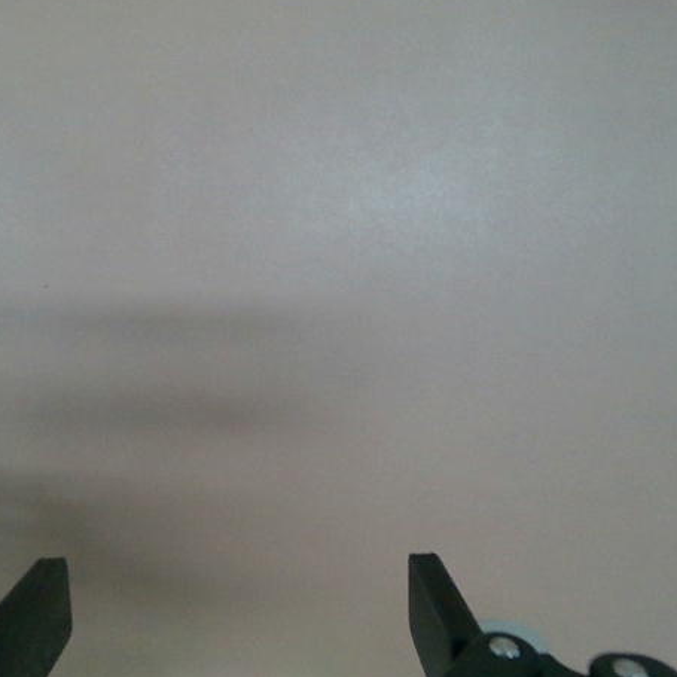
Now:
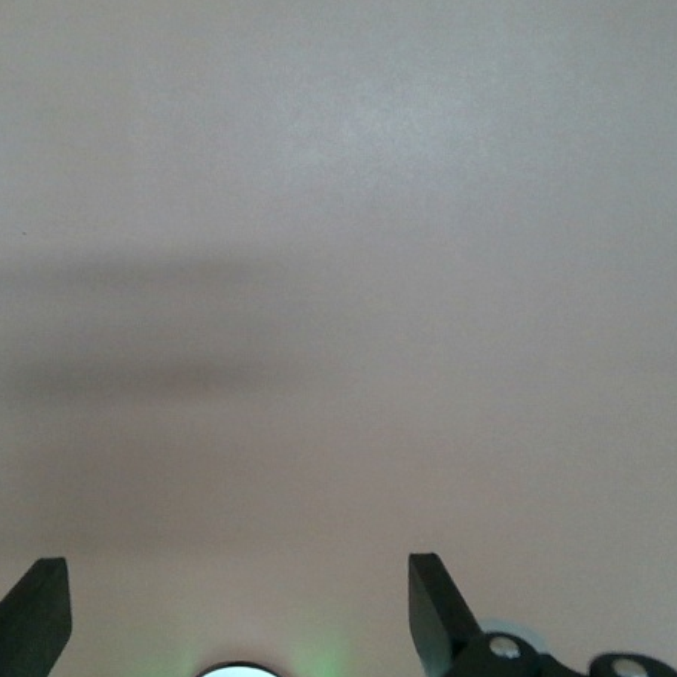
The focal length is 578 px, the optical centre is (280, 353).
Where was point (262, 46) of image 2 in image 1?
[277, 128]
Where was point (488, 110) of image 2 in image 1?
[486, 194]
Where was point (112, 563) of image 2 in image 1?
[104, 611]
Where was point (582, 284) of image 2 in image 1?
[576, 361]
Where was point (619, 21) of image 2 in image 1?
[609, 119]
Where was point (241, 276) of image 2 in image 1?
[247, 336]
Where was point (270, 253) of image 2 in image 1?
[275, 316]
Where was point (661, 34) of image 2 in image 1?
[649, 133]
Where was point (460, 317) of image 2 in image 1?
[456, 386]
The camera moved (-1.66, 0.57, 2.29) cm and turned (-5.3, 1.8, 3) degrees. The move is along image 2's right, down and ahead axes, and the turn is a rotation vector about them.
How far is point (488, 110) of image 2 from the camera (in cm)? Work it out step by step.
Match in image 1: (486, 194)
Lens distortion: small
With the camera's turn undone = (486, 194) rotated by (5.3, -1.8, -3) degrees = (462, 126)
Shift in x = 462 − 488 = -26 px
Pixels from centre = 462 − 280 = 182 px
Depth = (focal length × move right − pixels from centre × move ahead) / shift = (578 × (-1.66) − 182 × 2.29) / (-26) = (-959.48 − 416.78) / (-26) = -1376.26 / (-26) = 52.9 cm
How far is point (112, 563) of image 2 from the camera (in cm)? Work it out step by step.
Match in image 1: (104, 611)
Lens distortion: small
With the camera's turn undone = (104, 611) rotated by (5.3, -1.8, -3) degrees = (103, 560)
Shift in x = 103 − 112 = -9 px, too small to triangulate
Estimated depth ≈ 66.0 cm
